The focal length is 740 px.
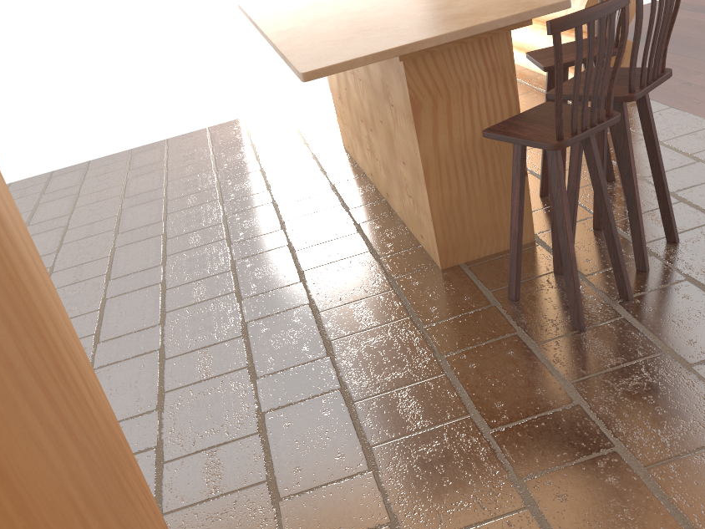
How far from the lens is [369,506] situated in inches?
101

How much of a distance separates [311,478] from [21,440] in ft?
7.26

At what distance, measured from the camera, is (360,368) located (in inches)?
130

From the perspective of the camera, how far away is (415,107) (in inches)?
140

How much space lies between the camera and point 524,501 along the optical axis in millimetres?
2436

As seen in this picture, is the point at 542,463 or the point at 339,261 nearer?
the point at 542,463

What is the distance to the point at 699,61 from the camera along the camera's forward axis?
6079 millimetres

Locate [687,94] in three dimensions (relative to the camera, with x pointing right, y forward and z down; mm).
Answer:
(2451, 5473, -1245)

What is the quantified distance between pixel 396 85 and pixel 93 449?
320 centimetres

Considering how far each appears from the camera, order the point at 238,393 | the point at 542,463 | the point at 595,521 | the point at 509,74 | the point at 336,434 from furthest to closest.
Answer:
the point at 509,74
the point at 238,393
the point at 336,434
the point at 542,463
the point at 595,521

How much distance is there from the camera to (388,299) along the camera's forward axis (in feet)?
12.4

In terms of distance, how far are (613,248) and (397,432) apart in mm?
1251

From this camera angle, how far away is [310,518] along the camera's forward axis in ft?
8.44

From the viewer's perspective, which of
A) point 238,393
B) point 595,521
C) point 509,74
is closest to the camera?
point 595,521

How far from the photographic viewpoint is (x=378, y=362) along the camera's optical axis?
3.32m

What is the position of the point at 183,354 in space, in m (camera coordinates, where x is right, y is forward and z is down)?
(-0.86, 3.75, 0.46)

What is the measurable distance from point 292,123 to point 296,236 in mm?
2684

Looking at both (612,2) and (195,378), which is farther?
(195,378)

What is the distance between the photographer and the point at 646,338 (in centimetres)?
305

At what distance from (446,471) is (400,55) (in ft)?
5.48

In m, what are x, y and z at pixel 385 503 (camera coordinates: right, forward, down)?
(0.11, 2.56, 0.83)

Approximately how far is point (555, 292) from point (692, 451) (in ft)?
3.79

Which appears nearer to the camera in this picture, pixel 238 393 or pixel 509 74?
pixel 238 393
